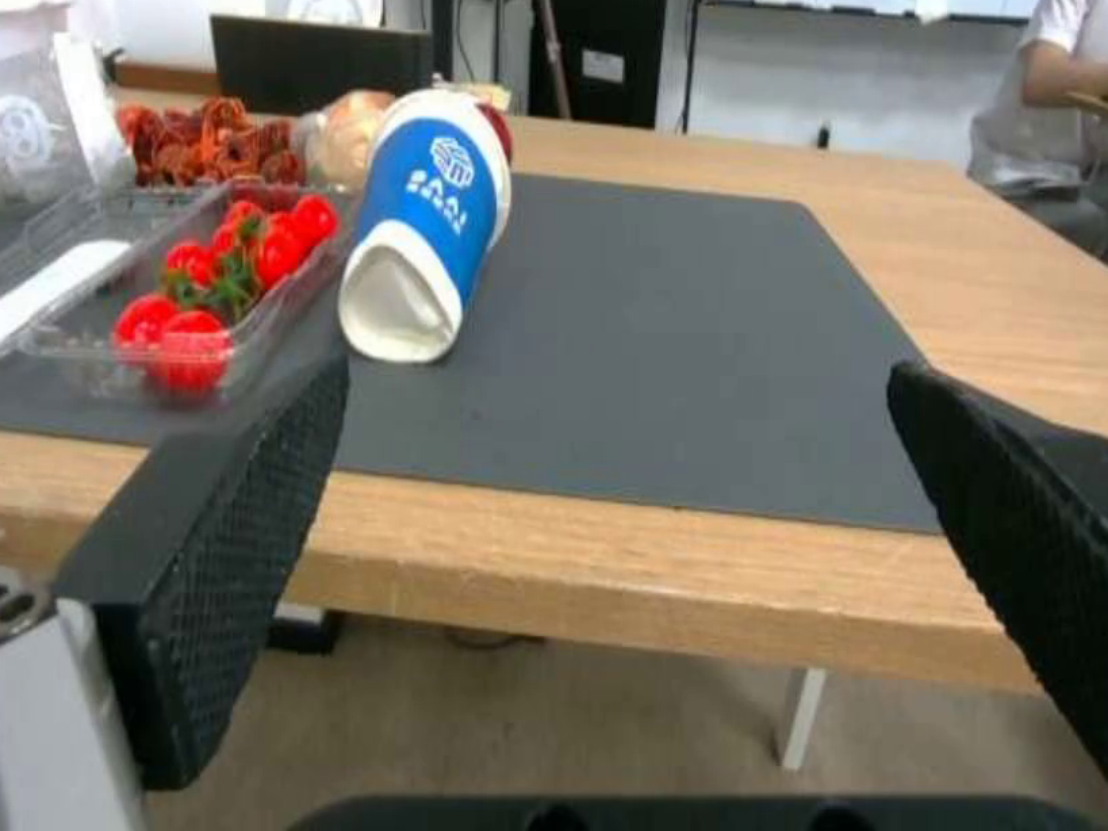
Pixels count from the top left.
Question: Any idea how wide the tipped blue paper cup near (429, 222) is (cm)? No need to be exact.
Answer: Something like 8 centimeters.

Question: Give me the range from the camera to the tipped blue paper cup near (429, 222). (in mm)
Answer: Roughly 322 millimeters from the viewpoint.

